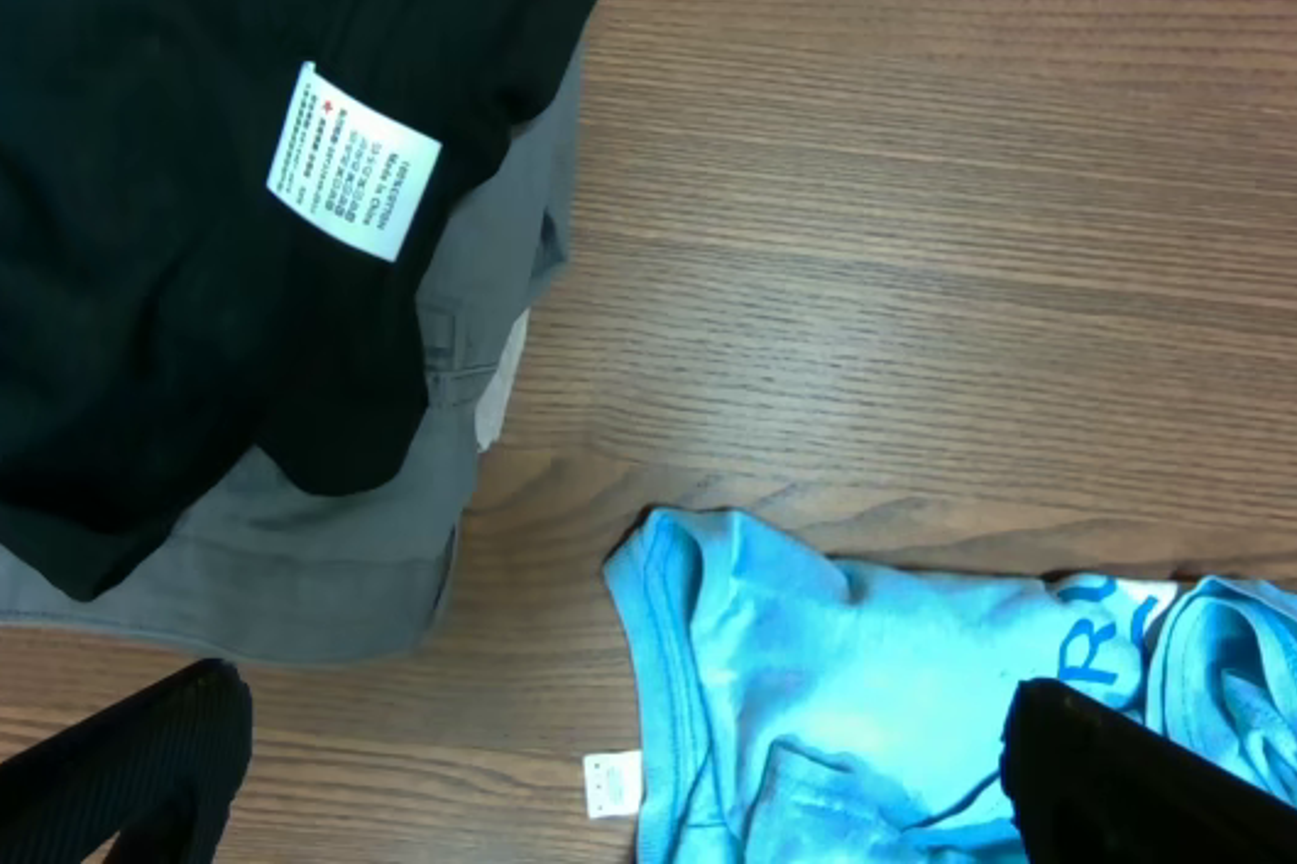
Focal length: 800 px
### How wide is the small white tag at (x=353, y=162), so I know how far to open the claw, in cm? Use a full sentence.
The real-world width of the small white tag at (x=353, y=162) is close to 2.9 cm.

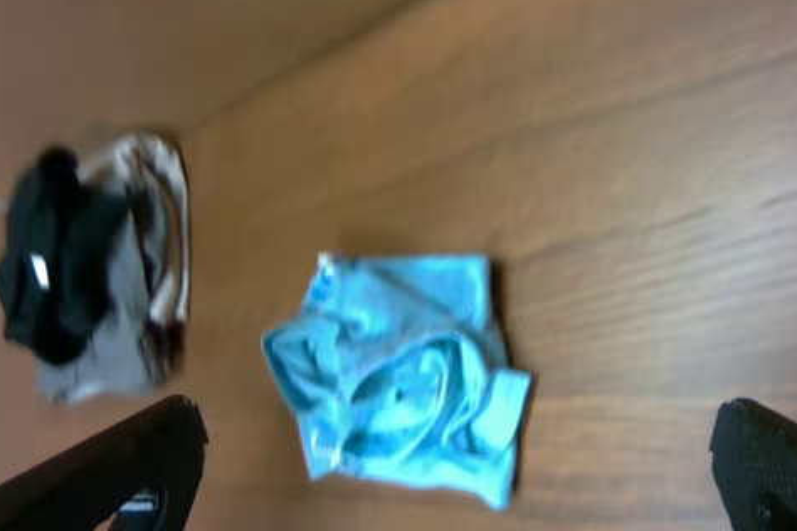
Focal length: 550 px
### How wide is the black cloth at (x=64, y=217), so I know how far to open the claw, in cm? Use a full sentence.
The real-world width of the black cloth at (x=64, y=217) is close to 12.2 cm.

